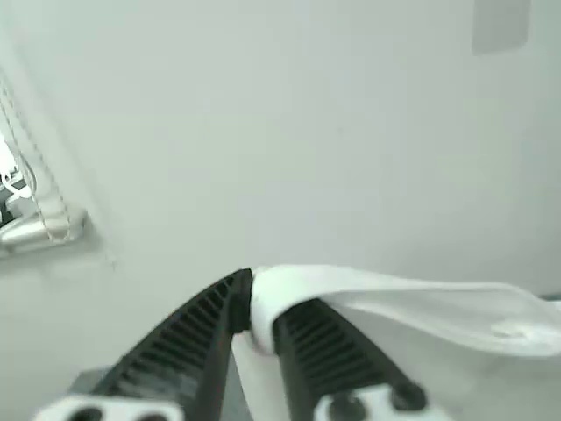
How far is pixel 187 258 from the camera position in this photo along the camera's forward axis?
552 millimetres

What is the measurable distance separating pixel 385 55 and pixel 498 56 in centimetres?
12.5

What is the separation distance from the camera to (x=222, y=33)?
1.402 ft

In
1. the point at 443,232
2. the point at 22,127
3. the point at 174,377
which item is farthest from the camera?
the point at 443,232

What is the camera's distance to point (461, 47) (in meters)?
0.434

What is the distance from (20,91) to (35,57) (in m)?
0.045

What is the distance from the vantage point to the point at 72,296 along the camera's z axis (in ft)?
1.917

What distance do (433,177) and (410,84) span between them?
0.121 m

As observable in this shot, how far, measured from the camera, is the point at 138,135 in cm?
47.5

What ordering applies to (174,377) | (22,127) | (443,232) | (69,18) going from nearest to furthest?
1. (174,377)
2. (69,18)
3. (22,127)
4. (443,232)

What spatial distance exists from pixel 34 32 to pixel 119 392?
476 mm

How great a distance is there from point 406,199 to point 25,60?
476 mm

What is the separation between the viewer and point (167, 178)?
0.499m

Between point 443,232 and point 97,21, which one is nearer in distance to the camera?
point 97,21

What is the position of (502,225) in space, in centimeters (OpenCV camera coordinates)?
(29.7, 1.8, 53.1)

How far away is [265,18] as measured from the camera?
1.379 ft

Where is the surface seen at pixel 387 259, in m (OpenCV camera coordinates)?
(0.149, 0.065, 0.552)

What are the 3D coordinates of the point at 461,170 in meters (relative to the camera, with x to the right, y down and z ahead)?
(0.227, -0.052, 0.497)

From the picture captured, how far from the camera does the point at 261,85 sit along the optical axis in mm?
451

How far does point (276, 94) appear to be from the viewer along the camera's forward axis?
455 millimetres

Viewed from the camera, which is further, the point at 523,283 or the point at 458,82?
the point at 523,283

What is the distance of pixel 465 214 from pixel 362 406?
50.4 cm
